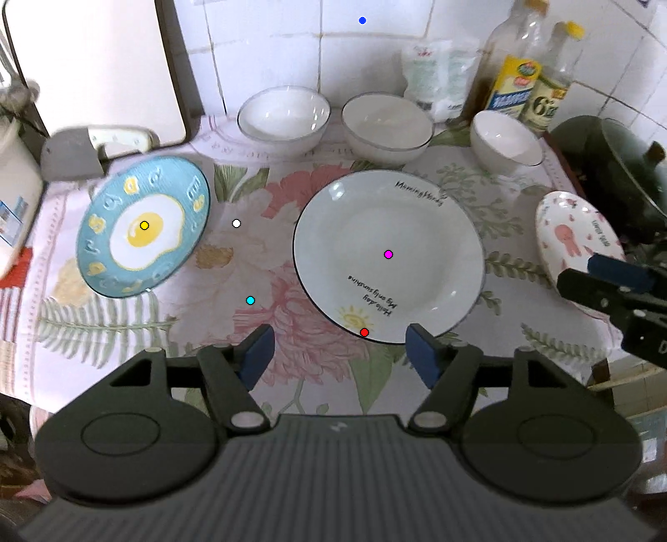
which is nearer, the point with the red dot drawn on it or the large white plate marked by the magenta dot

point with the red dot drawn on it

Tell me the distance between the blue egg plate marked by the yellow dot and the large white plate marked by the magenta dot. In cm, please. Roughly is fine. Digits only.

31

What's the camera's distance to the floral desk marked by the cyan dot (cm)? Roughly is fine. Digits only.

32

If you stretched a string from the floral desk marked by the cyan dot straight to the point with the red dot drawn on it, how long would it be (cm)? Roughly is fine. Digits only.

12

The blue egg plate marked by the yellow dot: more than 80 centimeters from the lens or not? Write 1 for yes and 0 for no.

0

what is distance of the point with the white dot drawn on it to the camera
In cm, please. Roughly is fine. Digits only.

36

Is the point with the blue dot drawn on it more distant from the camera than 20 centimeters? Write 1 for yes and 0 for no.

1

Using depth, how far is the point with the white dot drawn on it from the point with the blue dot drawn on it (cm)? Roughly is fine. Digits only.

33

